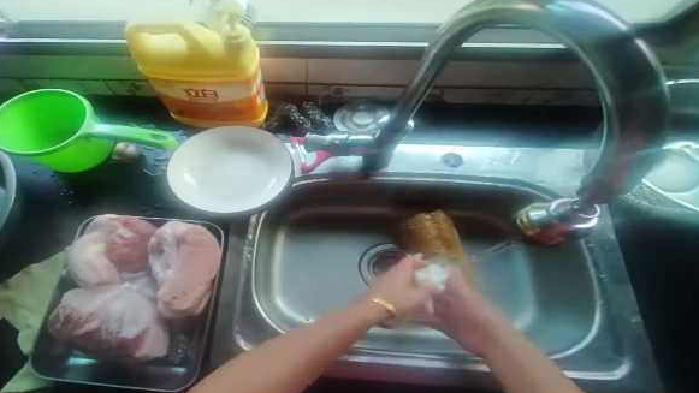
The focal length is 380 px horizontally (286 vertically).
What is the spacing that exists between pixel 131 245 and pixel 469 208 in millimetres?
569

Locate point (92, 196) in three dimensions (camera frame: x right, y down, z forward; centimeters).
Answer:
(-40.1, -0.1, 52.5)

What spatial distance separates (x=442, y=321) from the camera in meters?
0.507

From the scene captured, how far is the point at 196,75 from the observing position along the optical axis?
17.00 inches

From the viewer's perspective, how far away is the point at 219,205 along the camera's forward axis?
0.481 metres

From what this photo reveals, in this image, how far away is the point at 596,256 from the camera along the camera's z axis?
56.8cm

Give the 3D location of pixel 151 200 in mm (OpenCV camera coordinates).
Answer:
(-299, 8, 527)

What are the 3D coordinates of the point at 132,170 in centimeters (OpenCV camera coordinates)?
(-33.4, -5.5, 53.0)

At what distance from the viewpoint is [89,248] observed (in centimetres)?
41.1

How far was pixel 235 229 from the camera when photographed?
52.2cm

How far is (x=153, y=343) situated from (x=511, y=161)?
0.576 metres

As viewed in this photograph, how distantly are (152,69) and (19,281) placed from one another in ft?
1.364

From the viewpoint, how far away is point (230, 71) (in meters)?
0.428

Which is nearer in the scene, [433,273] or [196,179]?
[196,179]

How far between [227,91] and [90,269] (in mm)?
337

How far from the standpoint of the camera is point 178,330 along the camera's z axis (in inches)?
17.44

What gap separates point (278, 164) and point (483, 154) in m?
0.306

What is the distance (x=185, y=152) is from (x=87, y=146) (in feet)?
0.467

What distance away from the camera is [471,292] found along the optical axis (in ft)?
1.546
